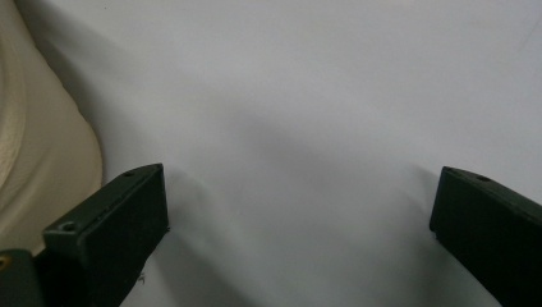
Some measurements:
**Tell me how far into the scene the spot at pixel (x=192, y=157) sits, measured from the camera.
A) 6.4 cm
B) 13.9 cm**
B) 13.9 cm

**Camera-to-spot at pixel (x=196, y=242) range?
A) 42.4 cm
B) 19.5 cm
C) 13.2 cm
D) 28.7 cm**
C) 13.2 cm

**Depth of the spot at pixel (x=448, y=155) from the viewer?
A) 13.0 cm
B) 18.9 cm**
A) 13.0 cm

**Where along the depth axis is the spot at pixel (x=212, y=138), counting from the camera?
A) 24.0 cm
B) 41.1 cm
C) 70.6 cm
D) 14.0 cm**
D) 14.0 cm

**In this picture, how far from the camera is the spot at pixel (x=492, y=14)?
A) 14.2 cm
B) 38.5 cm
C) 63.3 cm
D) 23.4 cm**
A) 14.2 cm

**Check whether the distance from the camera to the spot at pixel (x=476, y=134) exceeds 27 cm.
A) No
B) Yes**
A) No

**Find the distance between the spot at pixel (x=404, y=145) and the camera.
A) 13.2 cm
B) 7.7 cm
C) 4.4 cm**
A) 13.2 cm

